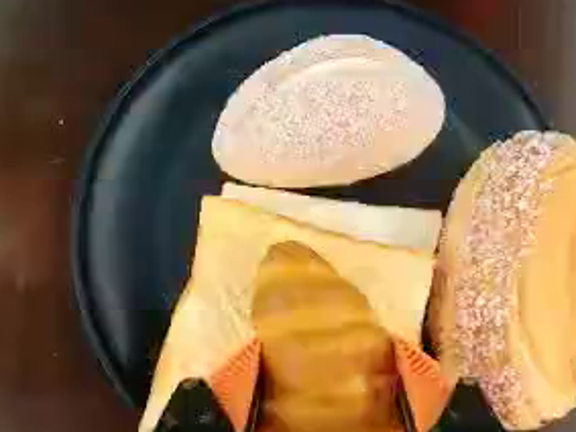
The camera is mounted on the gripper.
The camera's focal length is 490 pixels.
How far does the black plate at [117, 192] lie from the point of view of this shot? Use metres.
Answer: approximately 0.250 m
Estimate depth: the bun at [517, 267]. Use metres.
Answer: approximately 0.194 m
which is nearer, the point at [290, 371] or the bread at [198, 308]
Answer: the point at [290, 371]
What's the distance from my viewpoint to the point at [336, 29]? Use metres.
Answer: approximately 0.272 m
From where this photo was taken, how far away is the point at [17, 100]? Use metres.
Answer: approximately 0.267 m
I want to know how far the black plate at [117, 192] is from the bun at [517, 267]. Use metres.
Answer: approximately 0.191 m
